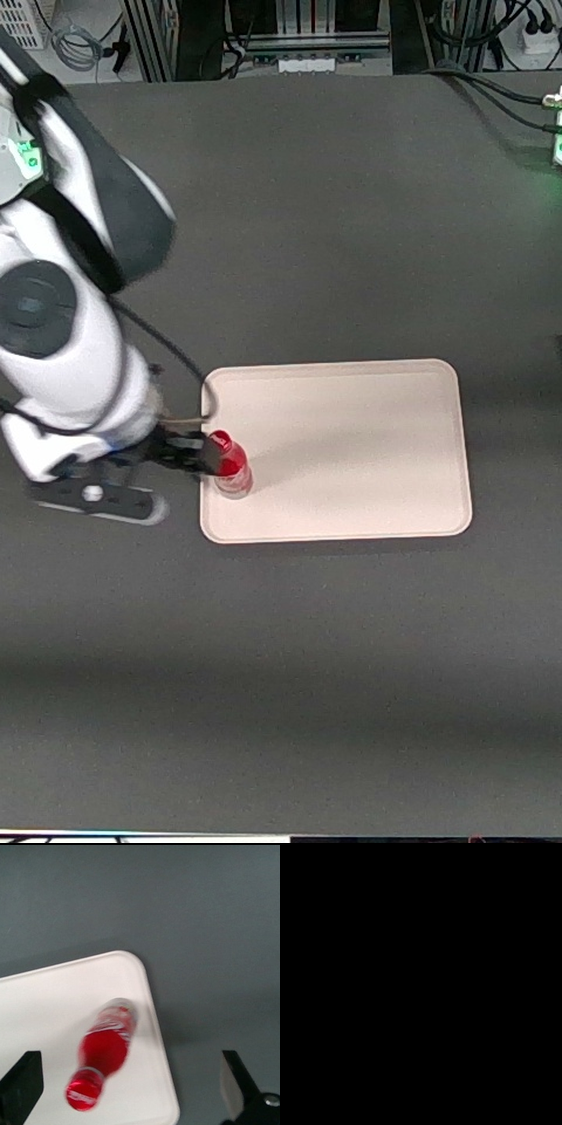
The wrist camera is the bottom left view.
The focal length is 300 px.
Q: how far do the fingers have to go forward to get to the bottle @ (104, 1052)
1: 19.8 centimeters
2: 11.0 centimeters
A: 2: 11.0 centimeters
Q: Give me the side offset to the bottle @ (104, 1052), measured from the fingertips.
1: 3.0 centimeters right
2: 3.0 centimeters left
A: 2: 3.0 centimeters left
